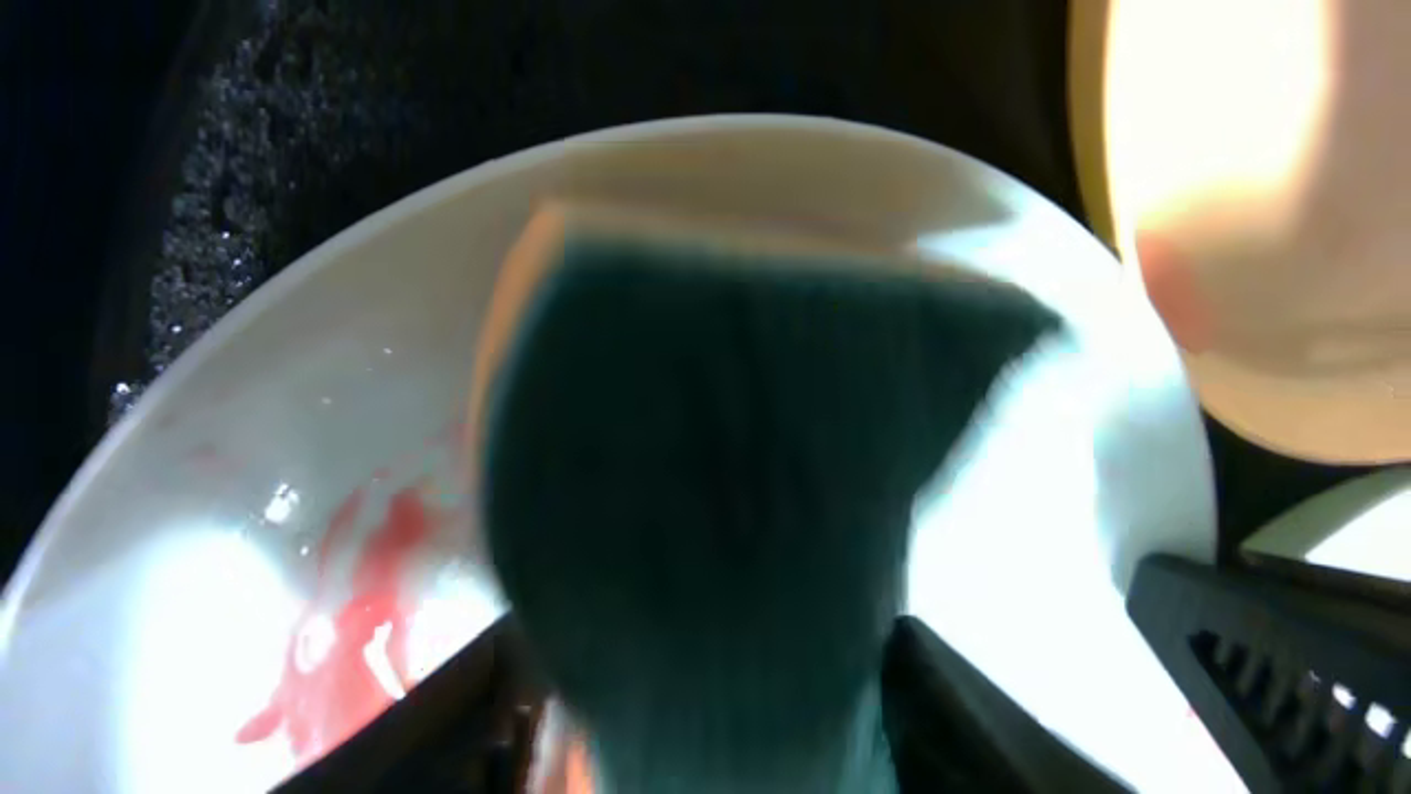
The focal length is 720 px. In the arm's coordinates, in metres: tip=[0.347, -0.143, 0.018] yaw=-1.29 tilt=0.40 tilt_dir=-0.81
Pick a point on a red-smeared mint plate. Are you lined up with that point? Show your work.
Red-smeared mint plate: pixel (243, 530)
Spot straight below the gripper: (659, 577)
Error right in the picture ≈ -0.055 m
Error up in the picture ≈ 0.017 m
Picture right, in the arm's axes = (cos(yaw), sin(yaw)) = (cos(-1.29), sin(-1.29)) = (0.277, -0.961)
Picture up, in the arm's axes = (-sin(yaw), cos(yaw)) = (0.961, 0.277)
Move = error right · picture right + error up · picture up = -0.055 · (0.277, -0.961) + 0.017 · (0.961, 0.277) = (0.001, 0.058) m
Target = tip + move = (0.347, -0.143) + (0.001, 0.058) = (0.348, -0.085) m
Distance to move = √(0.001² + 0.058²) = 0.058 m
Lined up (within 0.02 m)? 0.058 ≥ 0.02, so no
